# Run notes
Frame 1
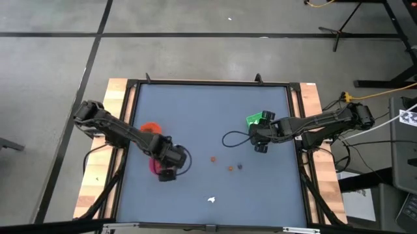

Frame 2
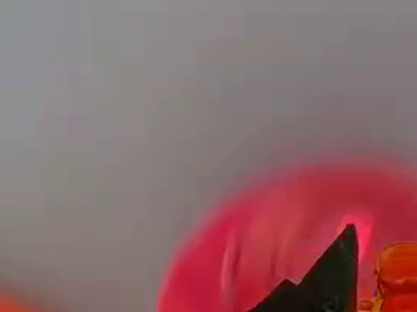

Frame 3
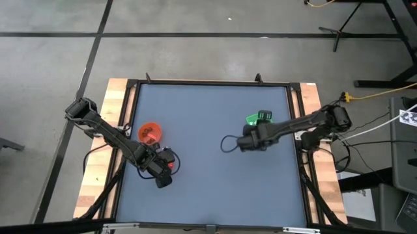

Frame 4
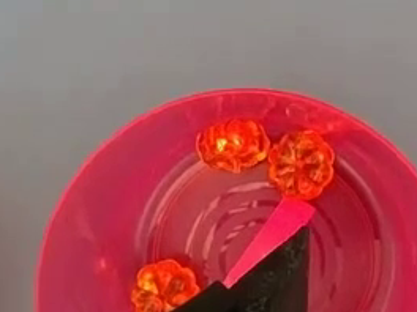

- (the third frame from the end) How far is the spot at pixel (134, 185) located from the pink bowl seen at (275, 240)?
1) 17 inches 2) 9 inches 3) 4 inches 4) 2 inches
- 4) 2 inches
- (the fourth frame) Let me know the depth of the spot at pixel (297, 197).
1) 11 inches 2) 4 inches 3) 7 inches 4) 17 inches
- 3) 7 inches
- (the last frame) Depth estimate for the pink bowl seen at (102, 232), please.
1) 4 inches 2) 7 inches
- 2) 7 inches
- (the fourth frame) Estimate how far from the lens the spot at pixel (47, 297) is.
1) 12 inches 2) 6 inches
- 2) 6 inches
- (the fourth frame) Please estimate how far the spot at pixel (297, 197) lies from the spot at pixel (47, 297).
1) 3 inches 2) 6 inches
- 1) 3 inches
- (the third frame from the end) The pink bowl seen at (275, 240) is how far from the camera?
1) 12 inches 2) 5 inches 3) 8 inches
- 3) 8 inches
